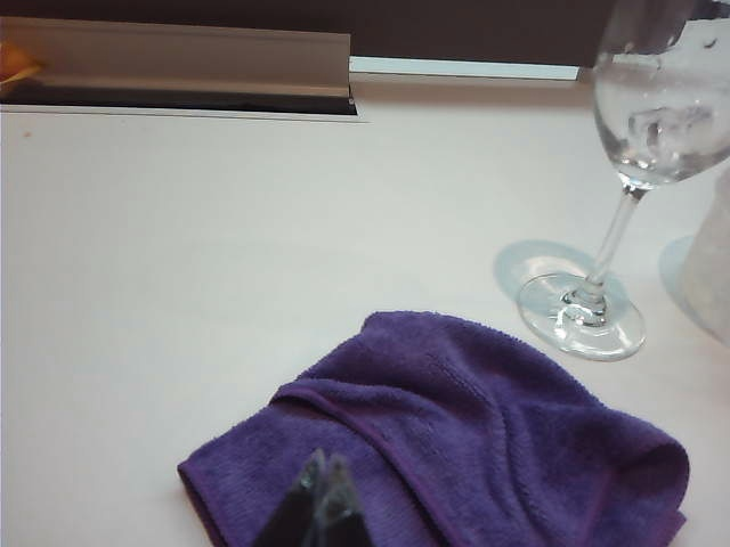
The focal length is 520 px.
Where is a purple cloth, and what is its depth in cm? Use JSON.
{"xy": [456, 432], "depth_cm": 21.2}
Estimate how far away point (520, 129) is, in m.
0.525
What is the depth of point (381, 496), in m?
0.200
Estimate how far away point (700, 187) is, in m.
0.455
